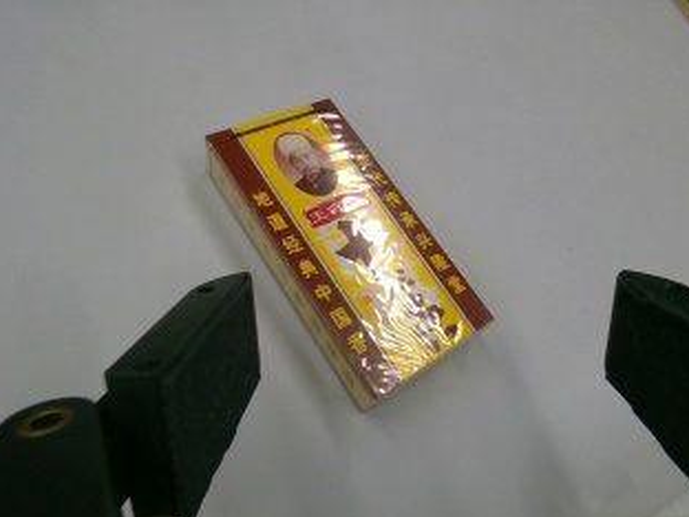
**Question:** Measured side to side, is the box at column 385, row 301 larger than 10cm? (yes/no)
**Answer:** No

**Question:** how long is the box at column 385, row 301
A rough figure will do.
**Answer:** 12cm

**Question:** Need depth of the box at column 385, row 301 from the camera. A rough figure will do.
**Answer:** 18cm

